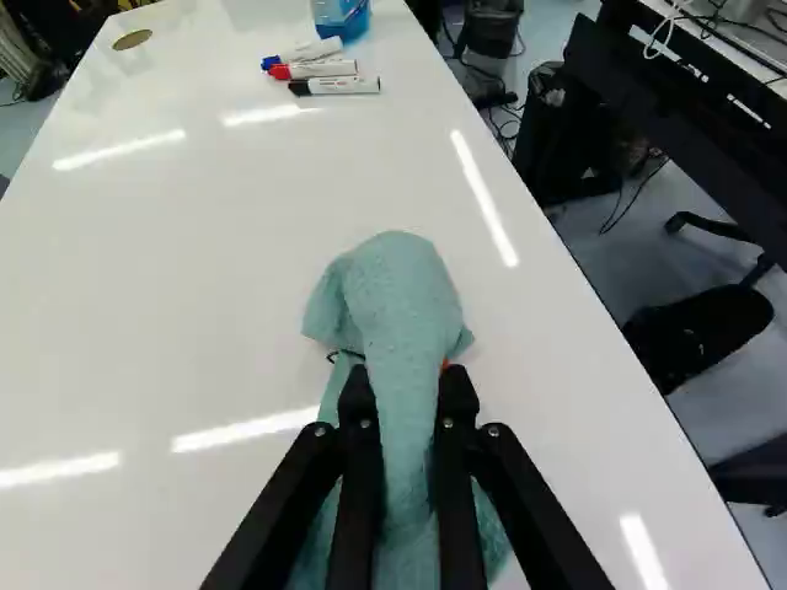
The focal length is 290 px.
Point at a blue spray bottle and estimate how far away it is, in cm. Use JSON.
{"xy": [341, 16], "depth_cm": 41.0}
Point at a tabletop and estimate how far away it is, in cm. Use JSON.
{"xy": [185, 283], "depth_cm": 25.3}
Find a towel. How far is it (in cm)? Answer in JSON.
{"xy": [395, 296], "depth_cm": 14.8}
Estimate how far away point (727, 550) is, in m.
0.157
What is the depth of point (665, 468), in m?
0.177
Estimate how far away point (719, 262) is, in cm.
111.8
